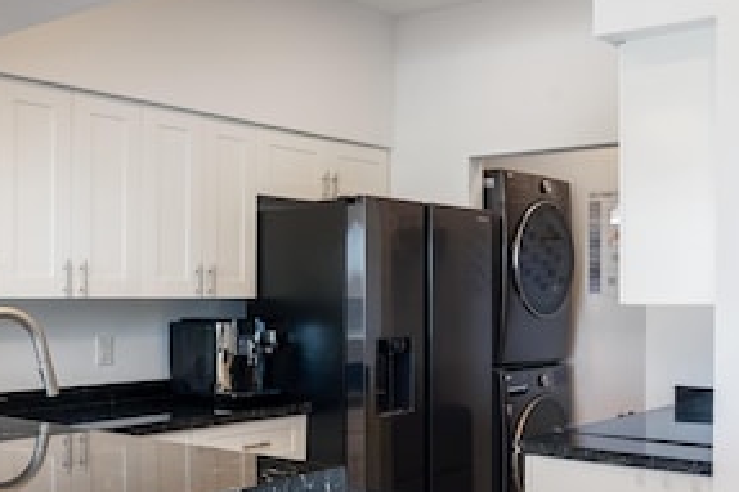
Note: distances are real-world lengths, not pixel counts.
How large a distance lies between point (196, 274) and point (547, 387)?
1.77 m

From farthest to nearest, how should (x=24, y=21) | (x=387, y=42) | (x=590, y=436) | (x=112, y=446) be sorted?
(x=387, y=42) > (x=590, y=436) > (x=24, y=21) > (x=112, y=446)

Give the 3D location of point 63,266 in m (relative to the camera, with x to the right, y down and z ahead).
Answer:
(-1.07, 0.08, 3.33)

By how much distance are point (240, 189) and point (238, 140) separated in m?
0.20

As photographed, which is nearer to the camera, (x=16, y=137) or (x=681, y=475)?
(x=681, y=475)

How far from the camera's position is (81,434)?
1653mm

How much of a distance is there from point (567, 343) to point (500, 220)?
833 mm

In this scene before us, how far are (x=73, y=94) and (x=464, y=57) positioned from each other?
1.89 metres

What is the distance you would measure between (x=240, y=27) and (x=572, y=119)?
1.47m

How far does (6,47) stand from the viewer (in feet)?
10.4

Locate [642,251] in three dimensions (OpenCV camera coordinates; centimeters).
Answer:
(77, 2, 264)

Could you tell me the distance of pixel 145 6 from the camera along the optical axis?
3563mm

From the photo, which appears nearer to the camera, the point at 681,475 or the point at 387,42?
the point at 681,475

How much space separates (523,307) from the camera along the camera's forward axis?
14.3ft

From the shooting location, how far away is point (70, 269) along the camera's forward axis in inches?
132

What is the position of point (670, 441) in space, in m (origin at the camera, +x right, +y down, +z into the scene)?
(0.89, 0.58, 2.72)

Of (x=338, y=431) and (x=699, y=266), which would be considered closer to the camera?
(x=699, y=266)

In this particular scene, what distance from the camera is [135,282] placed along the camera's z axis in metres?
3.57

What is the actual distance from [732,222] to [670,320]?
1466mm

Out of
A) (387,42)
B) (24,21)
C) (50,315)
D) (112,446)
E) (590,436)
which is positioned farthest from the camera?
(387,42)

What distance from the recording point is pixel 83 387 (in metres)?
3.68

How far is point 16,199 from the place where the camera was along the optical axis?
3201 mm

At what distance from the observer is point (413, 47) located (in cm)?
468
